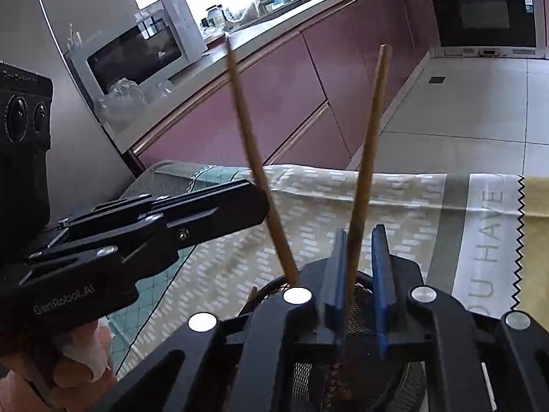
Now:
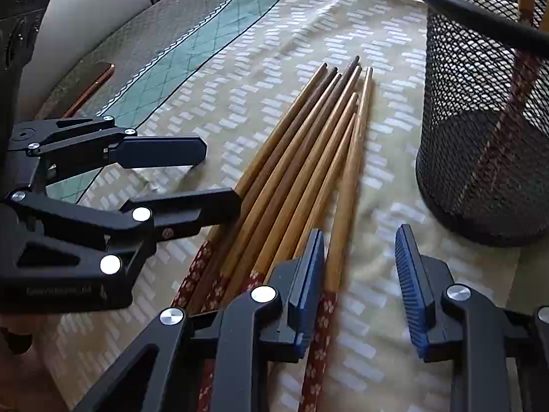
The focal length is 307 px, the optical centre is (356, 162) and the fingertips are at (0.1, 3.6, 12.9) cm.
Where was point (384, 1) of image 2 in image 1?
[300, 200]
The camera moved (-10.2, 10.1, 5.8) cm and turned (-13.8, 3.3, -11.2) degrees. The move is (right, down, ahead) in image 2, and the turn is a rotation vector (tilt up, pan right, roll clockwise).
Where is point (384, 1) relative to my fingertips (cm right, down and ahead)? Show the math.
Same point in image 1: (300, 200)
Lens distortion: too large to triangulate
Depth by eye ≈ 26.0 cm
Right of the camera ≈ 2.6 cm
Down from the camera ≈ -15.2 cm
From the fingertips = (right, down, depth) - fingertips = (2.6, -15.2, 26.0) - (0.1, 3.6, 12.9) = (2.5, -18.8, 13.1) cm
Between the fingers? no
